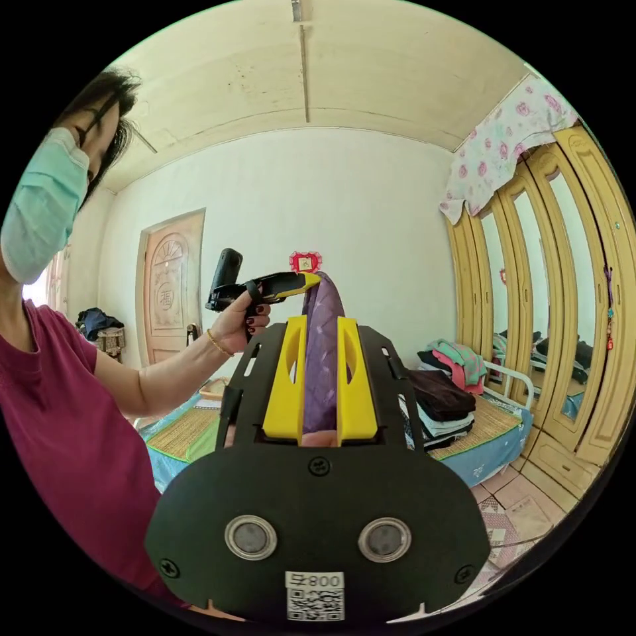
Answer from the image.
**Is distance camera to the spot at pixel (311,217) smaller than 1 m?
1: Yes
2: No**
2

**What is the true 3D distance from the spot at pixel (326,189) to the spot at pixel (184,287)?
1: 1.77 m
2: 3.89 m**
1

**Give me the depth of the spot at pixel (296,262).
1: 2.47 m
2: 1.62 m**
2

**I want to know how far the spot at pixel (406,350) is from the spot at pixel (311,217).
1: 2.33 m
2: 1.55 m
3: 1.04 m
4: 0.69 m**
2

**is the spot at pixel (406,350) further away than 3 m from cam
1: Yes
2: No**
2

**How far is the spot at pixel (362,216) from where the picture was taken?
1: 0.70 m
2: 2.40 m
3: 1.60 m
4: 1.06 m**
3

**4 m — is the spot at pixel (187,287) closer than that to the camera?
1: Yes
2: No**
1

**what is distance of the spot at pixel (326,189) to the camera
1: 1.58 m
2: 0.95 m
3: 0.58 m**
1

